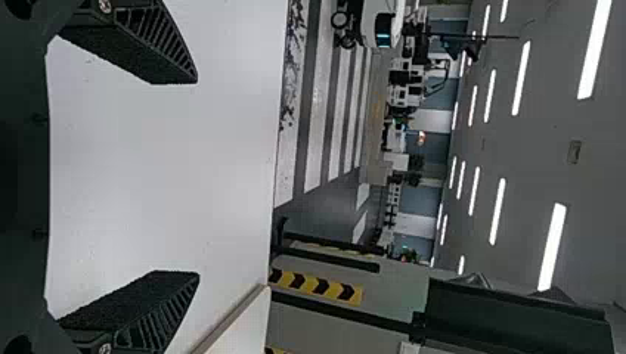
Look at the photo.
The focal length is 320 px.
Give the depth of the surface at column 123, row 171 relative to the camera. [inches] Approx. 11.9 inches
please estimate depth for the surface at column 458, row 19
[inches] Approx. 404.8 inches
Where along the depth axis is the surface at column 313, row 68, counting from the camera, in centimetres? Approx. 304.5 centimetres
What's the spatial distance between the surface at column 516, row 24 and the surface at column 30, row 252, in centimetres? Approx. 794.0 centimetres
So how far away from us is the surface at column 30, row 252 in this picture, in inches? Approx. 3.8 inches
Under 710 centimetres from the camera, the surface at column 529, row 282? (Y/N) Y
